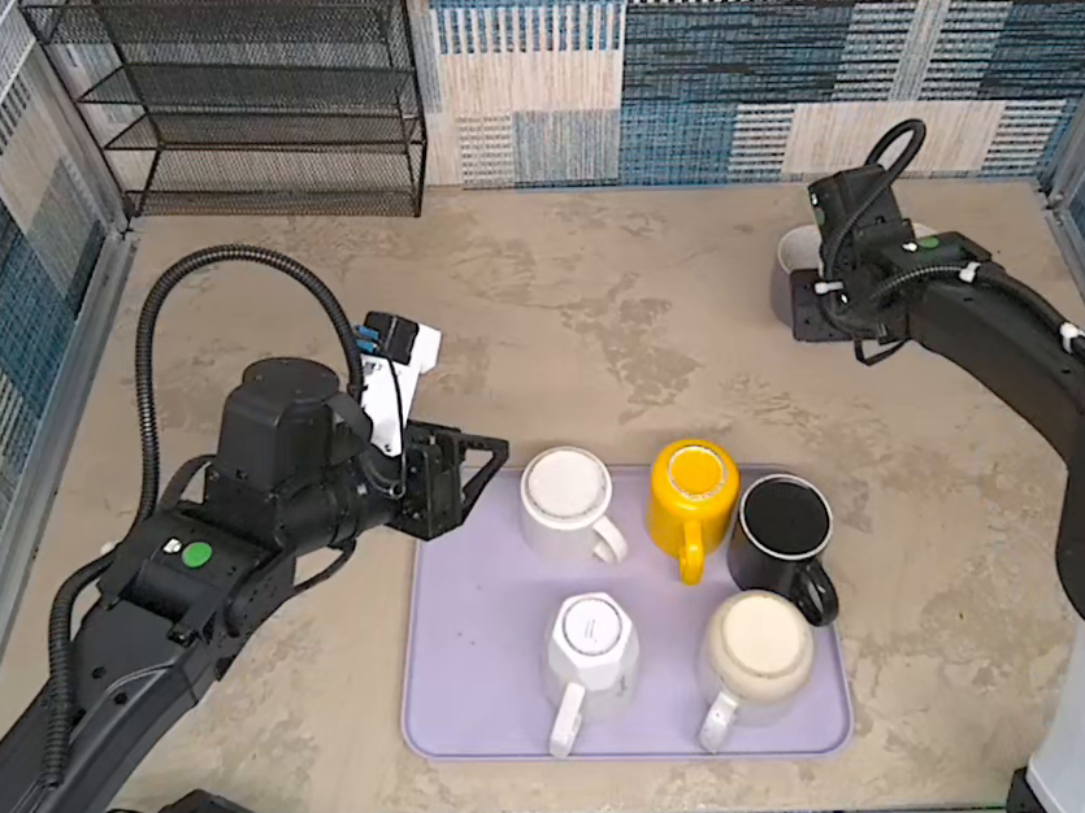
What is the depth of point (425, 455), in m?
0.641
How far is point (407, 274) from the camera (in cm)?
115.6
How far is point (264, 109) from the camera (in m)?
1.170
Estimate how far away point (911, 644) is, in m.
0.875
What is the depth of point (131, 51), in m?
1.090
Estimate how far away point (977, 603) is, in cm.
90.4
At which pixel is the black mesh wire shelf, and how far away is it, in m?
(220, 68), 1.126 m
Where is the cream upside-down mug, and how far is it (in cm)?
(759, 644), 78.8 cm
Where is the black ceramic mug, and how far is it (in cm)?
(784, 521), 84.8 cm
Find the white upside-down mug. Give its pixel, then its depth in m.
(564, 495), 0.886 m
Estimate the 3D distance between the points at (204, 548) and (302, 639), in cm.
39.3
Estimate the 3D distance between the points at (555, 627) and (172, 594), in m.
0.344
